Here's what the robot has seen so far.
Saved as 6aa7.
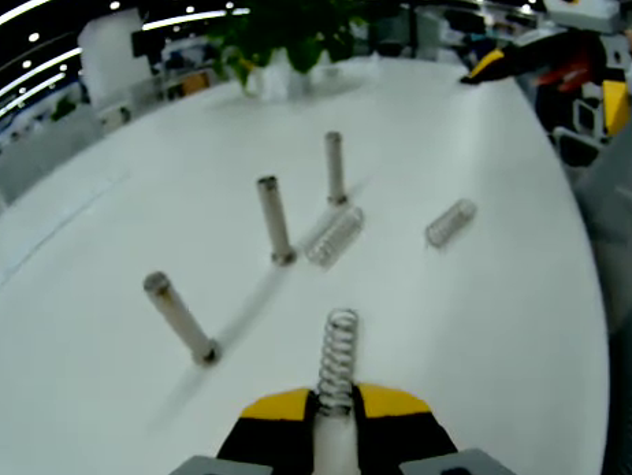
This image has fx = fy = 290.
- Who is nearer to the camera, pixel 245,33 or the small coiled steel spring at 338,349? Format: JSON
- {"value": "small coiled steel spring at 338,349"}
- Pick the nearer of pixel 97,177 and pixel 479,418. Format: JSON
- {"value": "pixel 479,418"}
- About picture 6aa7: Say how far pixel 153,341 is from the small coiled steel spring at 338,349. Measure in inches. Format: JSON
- {"value_in": 4.3}
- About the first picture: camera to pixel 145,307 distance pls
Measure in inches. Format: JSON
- {"value_in": 6.6}
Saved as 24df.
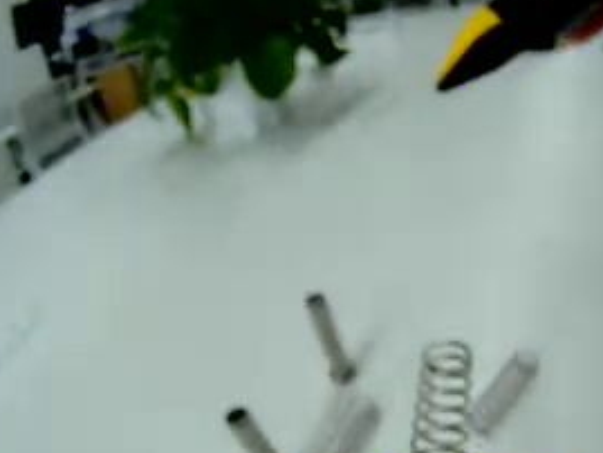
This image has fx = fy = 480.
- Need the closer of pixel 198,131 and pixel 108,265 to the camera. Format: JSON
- {"value": "pixel 108,265"}
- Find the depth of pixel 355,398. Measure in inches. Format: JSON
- {"value_in": 9.8}
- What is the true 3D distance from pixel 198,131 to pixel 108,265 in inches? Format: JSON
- {"value_in": 12.1}
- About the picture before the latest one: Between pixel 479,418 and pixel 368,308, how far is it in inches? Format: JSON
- {"value_in": 3.2}
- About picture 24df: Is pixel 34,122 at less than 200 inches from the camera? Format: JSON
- {"value": true}
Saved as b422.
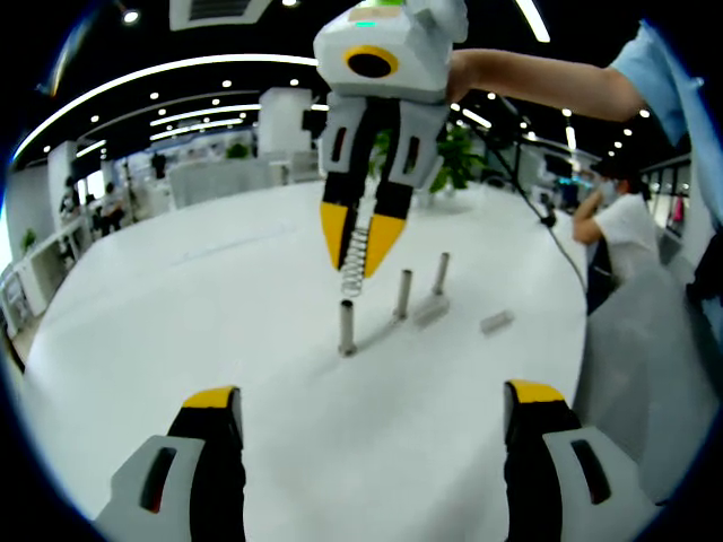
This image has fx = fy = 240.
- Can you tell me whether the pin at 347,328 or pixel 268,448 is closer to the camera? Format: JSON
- {"value": "pixel 268,448"}
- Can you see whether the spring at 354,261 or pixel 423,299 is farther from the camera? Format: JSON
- {"value": "pixel 423,299"}
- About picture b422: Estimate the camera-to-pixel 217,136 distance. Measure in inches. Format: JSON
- {"value_in": 162.3}
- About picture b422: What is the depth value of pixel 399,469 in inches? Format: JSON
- {"value_in": 4.9}
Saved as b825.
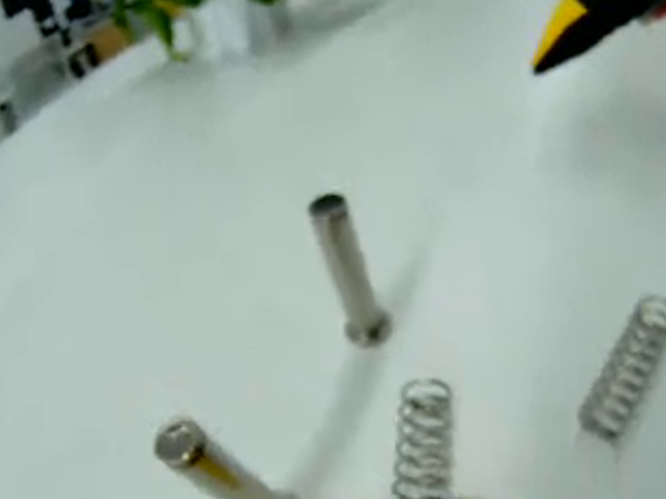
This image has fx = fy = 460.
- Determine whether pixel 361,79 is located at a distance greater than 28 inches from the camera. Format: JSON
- {"value": false}
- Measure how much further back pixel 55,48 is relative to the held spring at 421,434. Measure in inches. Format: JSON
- {"value_in": 88.1}
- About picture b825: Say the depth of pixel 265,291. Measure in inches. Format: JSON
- {"value_in": 7.8}
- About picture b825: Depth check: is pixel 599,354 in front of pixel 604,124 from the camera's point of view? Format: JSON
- {"value": true}
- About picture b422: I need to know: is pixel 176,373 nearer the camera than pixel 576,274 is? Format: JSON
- {"value": true}
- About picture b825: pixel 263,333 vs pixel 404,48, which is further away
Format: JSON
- {"value": "pixel 404,48"}
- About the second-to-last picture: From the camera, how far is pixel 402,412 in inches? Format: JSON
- {"value_in": 6.6}
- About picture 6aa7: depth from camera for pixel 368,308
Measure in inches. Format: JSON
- {"value_in": 6.0}
